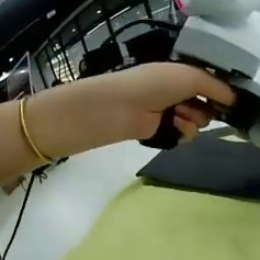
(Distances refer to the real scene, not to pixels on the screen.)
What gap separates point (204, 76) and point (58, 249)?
33.4cm

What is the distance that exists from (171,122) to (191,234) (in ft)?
0.466

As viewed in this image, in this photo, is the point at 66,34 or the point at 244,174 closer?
the point at 244,174

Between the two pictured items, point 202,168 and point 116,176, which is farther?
point 116,176

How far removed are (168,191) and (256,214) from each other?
0.460ft

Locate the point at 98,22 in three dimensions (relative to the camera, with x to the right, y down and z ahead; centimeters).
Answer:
(-82.1, -215.3, 434.7)

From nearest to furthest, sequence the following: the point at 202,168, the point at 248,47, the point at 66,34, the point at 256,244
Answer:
the point at 248,47 < the point at 256,244 < the point at 202,168 < the point at 66,34

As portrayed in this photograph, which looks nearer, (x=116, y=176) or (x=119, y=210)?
(x=119, y=210)

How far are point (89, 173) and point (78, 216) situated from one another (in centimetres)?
14.4

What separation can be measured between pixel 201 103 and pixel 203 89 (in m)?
0.026

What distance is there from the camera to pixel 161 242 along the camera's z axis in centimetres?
24.7

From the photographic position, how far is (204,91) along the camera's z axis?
15.6cm

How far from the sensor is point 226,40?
14.5 cm

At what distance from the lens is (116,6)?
3918mm

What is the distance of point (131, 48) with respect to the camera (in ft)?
12.135

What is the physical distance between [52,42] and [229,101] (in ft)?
20.388

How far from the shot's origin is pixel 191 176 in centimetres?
33.0

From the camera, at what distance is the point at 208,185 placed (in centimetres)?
29.4

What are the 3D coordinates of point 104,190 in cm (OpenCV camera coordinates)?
(-5.0, 10.8, 42.6)

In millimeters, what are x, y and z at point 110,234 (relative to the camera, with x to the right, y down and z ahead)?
(-35, 141, 305)

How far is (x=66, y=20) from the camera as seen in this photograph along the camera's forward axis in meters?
4.746

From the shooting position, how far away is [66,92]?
14.7cm

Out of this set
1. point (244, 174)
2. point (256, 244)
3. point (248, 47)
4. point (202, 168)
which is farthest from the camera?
point (202, 168)
